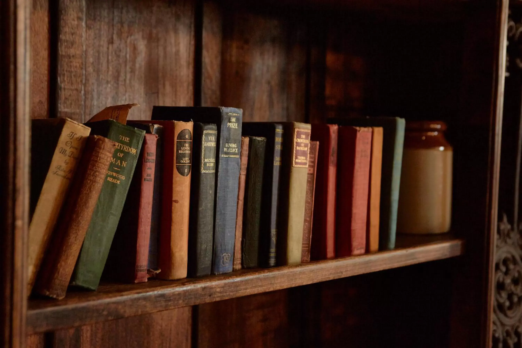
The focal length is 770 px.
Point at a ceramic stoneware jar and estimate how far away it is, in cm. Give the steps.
Location: (426, 179)
Endpoints: (424, 232), (428, 121)
Apparent size = sqrt((428 - 424)^2 + (232 - 121)^2) = 111 px
True size: about 18.4 cm
Distance = focal length * true size / apparent size = 770 * 18.4 / 111 = 127.6 cm
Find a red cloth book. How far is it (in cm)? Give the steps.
Location: (135, 221)
Endpoints: (123, 281), (152, 134)
Apparent size = sqrt((152 - 123)^2 + (281 - 134)^2) = 150 px
True size: about 17.5 cm
Distance = focal length * true size / apparent size = 770 * 17.5 / 150 = 89.8 cm
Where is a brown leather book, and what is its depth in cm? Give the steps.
Location: (50, 179)
Endpoints: (28, 292), (63, 118)
Apparent size = sqrt((63 - 28)^2 + (292 - 118)^2) = 177 px
True size: about 19.3 cm
Distance = focal length * true size / apparent size = 770 * 19.3 / 177 = 84.0 cm
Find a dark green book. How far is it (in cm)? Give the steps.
Location: (108, 201)
Endpoints: (87, 288), (127, 126)
Apparent size = sqrt((127 - 87)^2 + (288 - 126)^2) = 167 px
True size: about 18.9 cm
Distance = focal length * true size / apparent size = 770 * 18.9 / 167 = 87.1 cm
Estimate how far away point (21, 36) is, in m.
0.773
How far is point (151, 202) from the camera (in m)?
0.903
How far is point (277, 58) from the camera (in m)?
1.301
